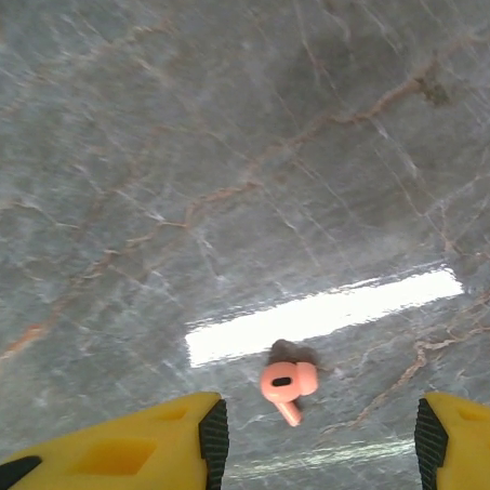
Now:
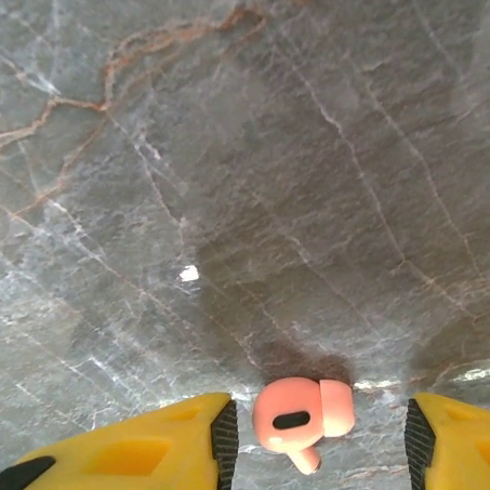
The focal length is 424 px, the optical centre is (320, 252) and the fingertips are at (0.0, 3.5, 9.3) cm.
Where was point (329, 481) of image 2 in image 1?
[310, 438]
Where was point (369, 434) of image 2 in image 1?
[331, 399]
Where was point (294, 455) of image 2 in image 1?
[283, 406]
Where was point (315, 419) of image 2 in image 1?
[295, 382]
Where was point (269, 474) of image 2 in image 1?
[274, 436]
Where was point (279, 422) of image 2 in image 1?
[276, 383]
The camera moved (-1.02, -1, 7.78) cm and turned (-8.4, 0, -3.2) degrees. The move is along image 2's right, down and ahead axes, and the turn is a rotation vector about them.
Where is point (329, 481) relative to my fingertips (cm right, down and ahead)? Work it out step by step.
In image 1: (310, 438)
Lens distortion: small
With the camera's turn undone = (310, 438) rotated by (8.4, 0, 3.2) degrees = (302, 367)
Shift in y = 367 - 481 = -114 px
Pixels from centre = 367 - 252 = 115 px
Depth = (focal length * move down - pixels from centre * move ahead) / shift = (424 * (-1) - 115 * 7.78) / (-114) = (-424 - 894.7) / (-114) = -1318.7 / (-114) = 11.6 cm
Right of the camera = (x - centre x) * depth / focal length = (329 - 320) * 11.6 / 424 = 0.2 cm
Down from the camera = (y - centre y) * depth / focal length = (481 - 252) * 11.6 / 424 = 6.3 cm
From the fingertips = (right, down, depth) - fingertips = (0.2, 6.3, 11.6) - (0.0, 3.5, 9.3) = (0.2, 2.8, 2.3) cm
Would the fingertips close on that exact spot? no
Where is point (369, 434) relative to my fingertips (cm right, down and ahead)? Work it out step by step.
In image 1: (331, 399)
Lens distortion: small
With the camera's turn undone = (331, 399) rotated by (8.4, 0, 3.2) degrees = (324, 333)
Shift in y = 333 - 434 = -101 px
Pixels from centre = 333 - 252 = 81 px
Depth = (focal length * move down - pixels from centre * move ahead) / shift = (424 * (-1) - 81 * 7.78) / (-101) = (-424 - 630.18) / (-101) = -1054.18 / (-101) = 10.4 cm
Right of the camera = (x - centre x) * depth / focal length = (369 - 320) * 10.4 / 424 = 1.2 cm
Down from the camera = (y - centre y) * depth / focal length = (434 - 252) * 10.4 / 424 = 4.5 cm
From the fingertips = (right, down, depth) - fingertips = (1.2, 4.5, 10.4) - (0.0, 3.5, 9.3) = (1.2, 1.0, 1.1) cm
Would the fingertips close on that exact spot? maybe
